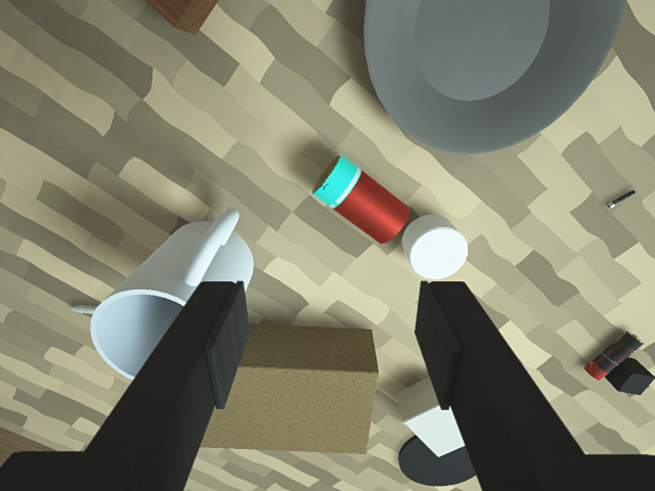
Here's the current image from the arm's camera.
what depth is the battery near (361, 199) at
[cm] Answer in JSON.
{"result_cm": 22.1}
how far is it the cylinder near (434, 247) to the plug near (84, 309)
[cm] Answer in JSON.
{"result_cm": 29.3}
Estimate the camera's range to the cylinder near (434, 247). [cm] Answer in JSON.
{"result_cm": 24.1}
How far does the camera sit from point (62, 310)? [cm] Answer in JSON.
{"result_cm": 30.2}
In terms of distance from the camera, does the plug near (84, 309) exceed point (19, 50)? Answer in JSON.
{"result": true}
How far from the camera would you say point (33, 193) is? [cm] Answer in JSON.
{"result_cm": 25.6}
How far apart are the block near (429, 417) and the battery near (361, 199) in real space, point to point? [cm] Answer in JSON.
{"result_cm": 21.6}
